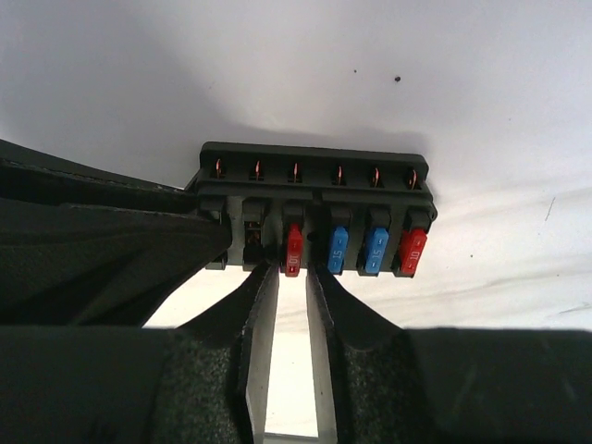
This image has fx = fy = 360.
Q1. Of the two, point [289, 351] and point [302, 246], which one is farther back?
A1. Point [289, 351].

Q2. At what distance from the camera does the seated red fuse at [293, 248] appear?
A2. Approx. 13.6 cm.

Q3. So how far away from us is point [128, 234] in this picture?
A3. Approx. 10.0 cm.

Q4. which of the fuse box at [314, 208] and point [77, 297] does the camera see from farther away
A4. The fuse box at [314, 208].

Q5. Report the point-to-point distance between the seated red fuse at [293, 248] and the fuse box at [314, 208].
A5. Approx. 1.7 cm.

